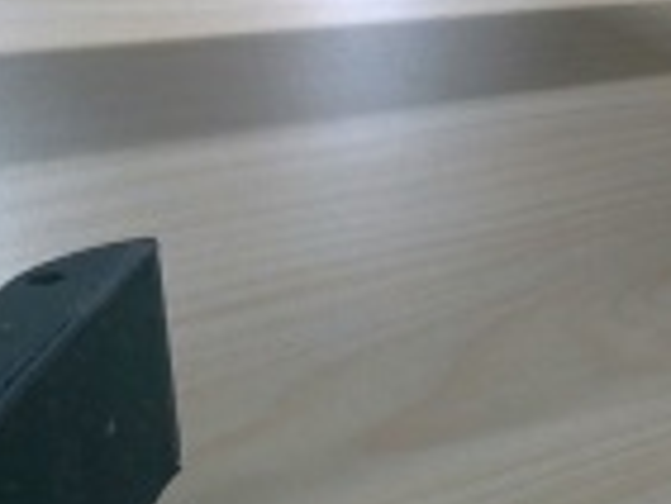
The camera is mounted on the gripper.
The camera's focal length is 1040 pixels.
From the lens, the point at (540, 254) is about 26.0 centimetres away.
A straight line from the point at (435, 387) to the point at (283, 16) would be 22.0 centimetres long.
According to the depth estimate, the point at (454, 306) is 23.7 centimetres from the camera.
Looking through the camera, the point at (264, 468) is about 19.0 centimetres away.
